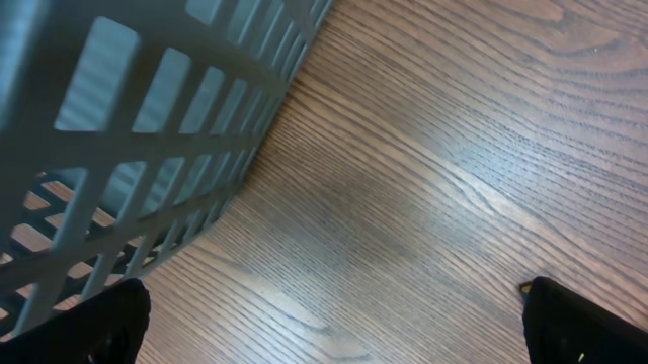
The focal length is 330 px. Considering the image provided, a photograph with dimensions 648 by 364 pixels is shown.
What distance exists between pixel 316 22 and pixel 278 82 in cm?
4.6

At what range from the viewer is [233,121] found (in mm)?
159

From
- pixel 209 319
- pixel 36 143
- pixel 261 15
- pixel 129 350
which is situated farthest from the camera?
pixel 209 319

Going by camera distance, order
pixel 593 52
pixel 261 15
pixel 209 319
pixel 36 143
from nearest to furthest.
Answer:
pixel 36 143, pixel 261 15, pixel 593 52, pixel 209 319

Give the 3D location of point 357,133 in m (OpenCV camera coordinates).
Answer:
(0.025, -0.037, 0.250)

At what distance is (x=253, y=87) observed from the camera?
160 millimetres

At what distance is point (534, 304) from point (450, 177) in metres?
0.16

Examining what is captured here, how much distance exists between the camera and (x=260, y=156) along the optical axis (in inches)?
10.50

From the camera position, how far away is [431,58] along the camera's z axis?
235 millimetres

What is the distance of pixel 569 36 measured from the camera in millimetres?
217

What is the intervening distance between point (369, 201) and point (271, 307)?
0.12 metres

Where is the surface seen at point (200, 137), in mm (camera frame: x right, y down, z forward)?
(-50, -19, 133)

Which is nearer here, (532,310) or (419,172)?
(532,310)

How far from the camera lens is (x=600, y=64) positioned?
0.21 metres

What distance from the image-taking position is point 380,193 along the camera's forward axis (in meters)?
0.25

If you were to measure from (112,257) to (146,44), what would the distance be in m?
0.08

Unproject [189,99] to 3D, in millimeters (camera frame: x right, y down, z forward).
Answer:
(-45, -28, 109)

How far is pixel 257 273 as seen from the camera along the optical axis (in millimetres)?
277

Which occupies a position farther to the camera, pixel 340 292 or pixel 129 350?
pixel 340 292

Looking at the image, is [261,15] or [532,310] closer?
[532,310]

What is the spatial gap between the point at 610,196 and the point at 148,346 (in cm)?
39.8

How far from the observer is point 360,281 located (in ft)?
0.85
